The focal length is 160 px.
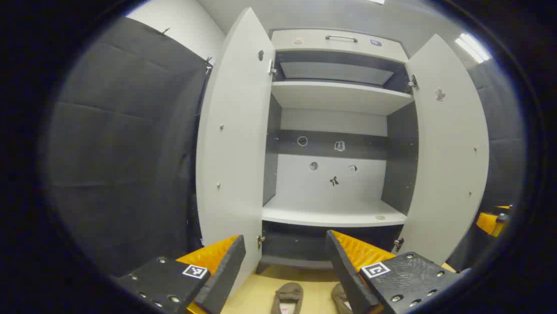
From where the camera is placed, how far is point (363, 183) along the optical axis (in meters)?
0.591

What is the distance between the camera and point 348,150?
0.612 m

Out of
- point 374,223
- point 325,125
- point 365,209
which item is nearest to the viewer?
point 374,223

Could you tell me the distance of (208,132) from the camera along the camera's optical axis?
197mm

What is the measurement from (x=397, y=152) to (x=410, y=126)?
0.452 feet

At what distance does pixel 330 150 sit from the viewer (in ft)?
2.060

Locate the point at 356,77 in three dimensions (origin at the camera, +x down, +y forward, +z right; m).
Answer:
(-0.366, 0.515, 0.316)

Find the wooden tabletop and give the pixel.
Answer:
(255, 298)

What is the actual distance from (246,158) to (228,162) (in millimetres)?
72

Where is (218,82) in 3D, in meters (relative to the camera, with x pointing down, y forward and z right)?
(-0.123, 0.198, -0.088)

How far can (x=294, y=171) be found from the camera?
65.2cm

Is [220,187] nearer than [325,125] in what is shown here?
Yes

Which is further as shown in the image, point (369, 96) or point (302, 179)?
point (302, 179)

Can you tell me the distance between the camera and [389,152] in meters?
0.562

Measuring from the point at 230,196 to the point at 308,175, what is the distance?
43.1 cm

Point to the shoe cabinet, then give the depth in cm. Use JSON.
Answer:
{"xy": [336, 98], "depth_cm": 51.6}

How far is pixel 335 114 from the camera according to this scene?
2.068 feet

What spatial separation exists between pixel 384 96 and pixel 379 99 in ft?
0.089

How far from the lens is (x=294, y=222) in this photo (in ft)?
1.290
